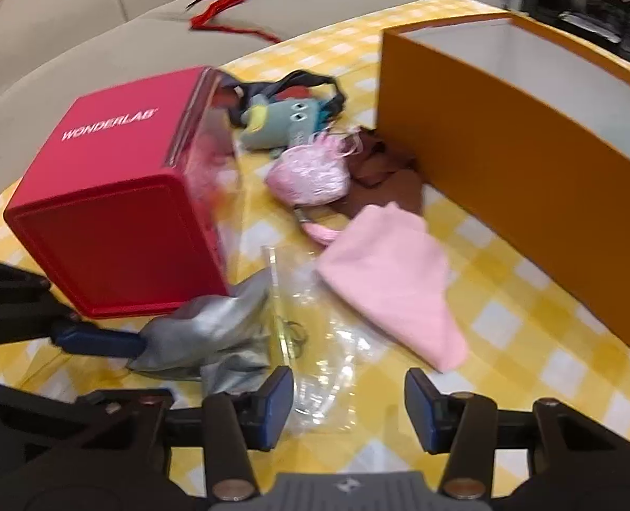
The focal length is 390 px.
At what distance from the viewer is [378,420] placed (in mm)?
195

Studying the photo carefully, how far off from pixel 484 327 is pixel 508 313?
0.86 inches

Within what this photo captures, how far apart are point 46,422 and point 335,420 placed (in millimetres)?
143

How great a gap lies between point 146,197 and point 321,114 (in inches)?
8.52

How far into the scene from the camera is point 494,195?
0.260 m

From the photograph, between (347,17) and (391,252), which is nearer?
(391,252)

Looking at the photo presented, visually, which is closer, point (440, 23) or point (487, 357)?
point (487, 357)

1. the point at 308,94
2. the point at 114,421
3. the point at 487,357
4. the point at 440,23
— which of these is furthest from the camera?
the point at 308,94

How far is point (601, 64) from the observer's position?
282 mm

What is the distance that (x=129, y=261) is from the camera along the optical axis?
20.3 cm

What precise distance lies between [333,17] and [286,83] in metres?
0.354

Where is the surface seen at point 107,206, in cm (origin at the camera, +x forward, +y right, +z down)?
(16.9, -10.0, -2.4)

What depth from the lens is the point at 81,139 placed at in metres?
0.186

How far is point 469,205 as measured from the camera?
0.286 meters

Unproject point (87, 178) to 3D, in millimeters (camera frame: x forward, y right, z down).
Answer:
(162, -108, -38)

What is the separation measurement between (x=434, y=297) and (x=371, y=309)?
4.1 centimetres

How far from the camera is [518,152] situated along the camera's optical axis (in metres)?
0.224

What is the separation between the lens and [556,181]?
0.209 metres

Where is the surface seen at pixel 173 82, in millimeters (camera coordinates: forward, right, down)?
(213, -87, -106)

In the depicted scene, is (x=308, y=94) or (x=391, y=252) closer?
(x=391, y=252)

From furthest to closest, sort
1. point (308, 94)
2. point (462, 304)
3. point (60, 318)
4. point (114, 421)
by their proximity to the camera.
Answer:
1. point (308, 94)
2. point (462, 304)
3. point (60, 318)
4. point (114, 421)

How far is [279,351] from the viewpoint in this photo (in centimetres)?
21.2

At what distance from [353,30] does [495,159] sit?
45.2cm
